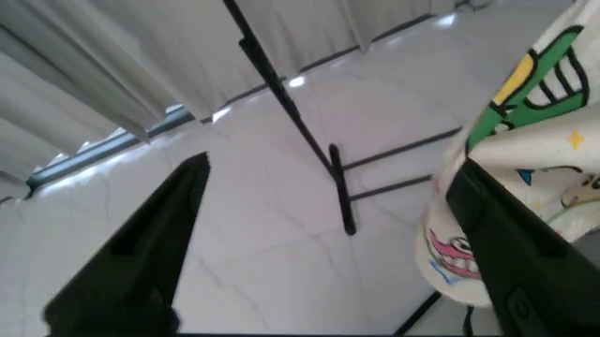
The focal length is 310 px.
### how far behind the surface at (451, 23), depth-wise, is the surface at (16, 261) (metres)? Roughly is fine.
by 0.4 metres

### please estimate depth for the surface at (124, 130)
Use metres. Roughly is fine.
1.8 metres, roughly.

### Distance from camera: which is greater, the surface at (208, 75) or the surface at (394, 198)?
It would be the surface at (208, 75).

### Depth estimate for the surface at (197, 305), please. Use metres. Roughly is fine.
Somewhere near 1.2 metres.

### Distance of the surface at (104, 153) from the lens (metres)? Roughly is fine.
Depth: 1.9 metres.

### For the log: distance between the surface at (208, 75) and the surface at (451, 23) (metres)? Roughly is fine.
It comes to 1.2 metres.

